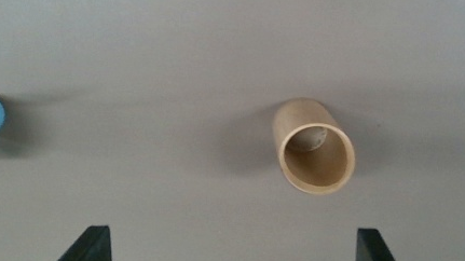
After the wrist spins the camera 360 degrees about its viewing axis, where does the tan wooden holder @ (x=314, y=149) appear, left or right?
right
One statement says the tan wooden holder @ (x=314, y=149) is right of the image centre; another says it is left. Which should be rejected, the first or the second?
the second
